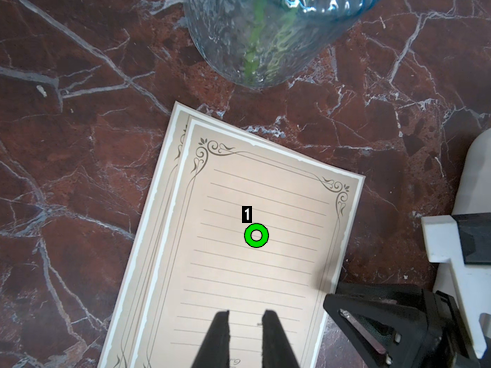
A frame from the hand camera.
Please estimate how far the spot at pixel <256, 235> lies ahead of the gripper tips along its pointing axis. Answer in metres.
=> 0.123 metres from the fingertips.
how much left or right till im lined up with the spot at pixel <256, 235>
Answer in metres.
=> Estimate: 0.010 metres to the right.
